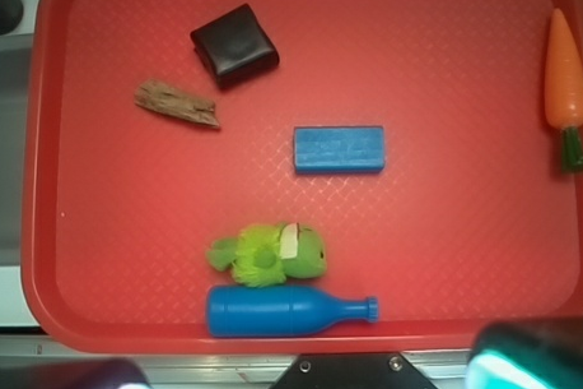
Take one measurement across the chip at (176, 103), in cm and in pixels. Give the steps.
Actual size ≈ 6.1 cm
Endpoints: (136, 90), (215, 116)
Size in pixels = √((215 - 136)² + (116 - 90)²) = 83 px
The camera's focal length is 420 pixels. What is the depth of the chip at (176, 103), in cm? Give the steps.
Distance = focal length · actual size / size in pixels = 420 · 6.1 / 83 = 30.9 cm
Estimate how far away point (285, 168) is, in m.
0.299
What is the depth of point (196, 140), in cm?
30.1
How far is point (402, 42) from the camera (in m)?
0.309
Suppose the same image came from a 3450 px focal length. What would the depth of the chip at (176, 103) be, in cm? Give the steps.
Distance = focal length · actual size / size in pixels = 3450 · 6.1 / 83 = 253.6 cm
